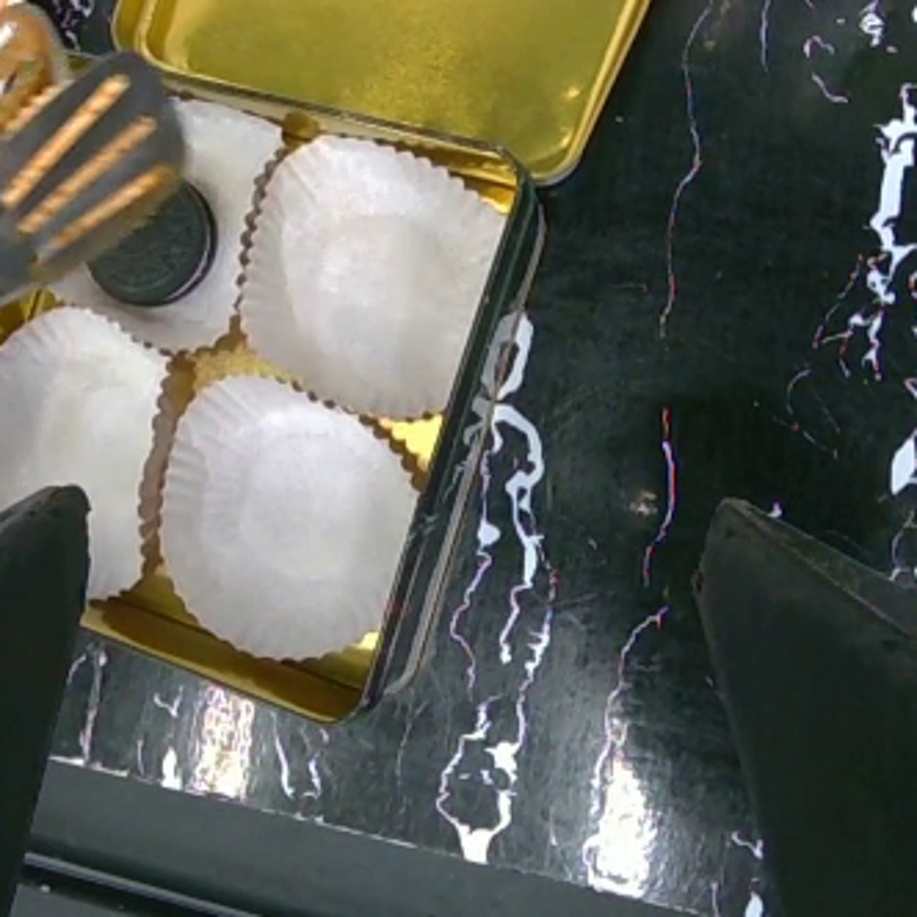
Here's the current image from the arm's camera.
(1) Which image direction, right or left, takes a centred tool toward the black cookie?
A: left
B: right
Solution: A
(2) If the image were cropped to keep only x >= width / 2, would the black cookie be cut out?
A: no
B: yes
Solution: B
